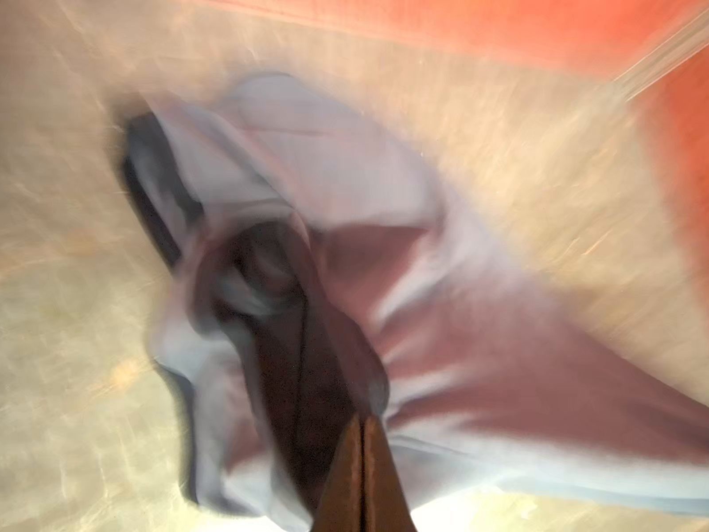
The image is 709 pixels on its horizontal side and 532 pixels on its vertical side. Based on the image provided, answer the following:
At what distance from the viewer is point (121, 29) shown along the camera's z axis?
0.290 m

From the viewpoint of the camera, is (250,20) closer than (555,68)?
Yes

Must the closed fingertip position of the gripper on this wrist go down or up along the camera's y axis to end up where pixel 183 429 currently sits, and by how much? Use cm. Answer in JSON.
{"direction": "down", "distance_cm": 6.7}

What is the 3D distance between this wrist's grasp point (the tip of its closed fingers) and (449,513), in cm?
25.3

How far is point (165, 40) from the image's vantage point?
0.299 metres

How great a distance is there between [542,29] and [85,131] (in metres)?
0.581

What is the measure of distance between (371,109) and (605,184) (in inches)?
14.66

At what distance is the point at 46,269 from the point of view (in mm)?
233

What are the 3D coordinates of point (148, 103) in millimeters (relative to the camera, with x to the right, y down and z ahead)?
(-190, -140, 281)

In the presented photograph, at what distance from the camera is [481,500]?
280mm

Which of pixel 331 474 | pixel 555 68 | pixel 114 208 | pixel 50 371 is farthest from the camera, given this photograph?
pixel 555 68

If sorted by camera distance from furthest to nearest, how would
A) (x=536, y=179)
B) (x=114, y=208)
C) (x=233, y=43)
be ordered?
(x=536, y=179)
(x=233, y=43)
(x=114, y=208)

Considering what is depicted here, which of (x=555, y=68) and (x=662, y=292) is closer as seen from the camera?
(x=662, y=292)

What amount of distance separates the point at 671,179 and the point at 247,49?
0.674 m

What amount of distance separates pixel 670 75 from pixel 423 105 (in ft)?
1.611

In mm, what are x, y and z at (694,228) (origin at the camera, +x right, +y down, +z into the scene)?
(558, -57, 471)

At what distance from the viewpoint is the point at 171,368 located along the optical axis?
23.6 centimetres

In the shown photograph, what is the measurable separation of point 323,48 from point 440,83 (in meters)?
0.155

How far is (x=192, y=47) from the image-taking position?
30.6 cm

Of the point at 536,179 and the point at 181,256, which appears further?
the point at 536,179

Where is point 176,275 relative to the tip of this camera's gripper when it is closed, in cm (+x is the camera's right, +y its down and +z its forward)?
(-14.7, -4.3, 15.3)

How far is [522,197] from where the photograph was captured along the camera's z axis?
38.3 cm

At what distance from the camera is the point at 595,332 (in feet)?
1.197

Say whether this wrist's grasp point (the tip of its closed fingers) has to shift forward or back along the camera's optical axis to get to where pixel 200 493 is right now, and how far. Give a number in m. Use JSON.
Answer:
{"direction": "forward", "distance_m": 0.128}

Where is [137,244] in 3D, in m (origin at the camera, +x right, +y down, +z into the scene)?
(-0.180, -0.016, 0.252)

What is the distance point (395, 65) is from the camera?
0.374 meters

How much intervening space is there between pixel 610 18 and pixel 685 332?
44.2 cm
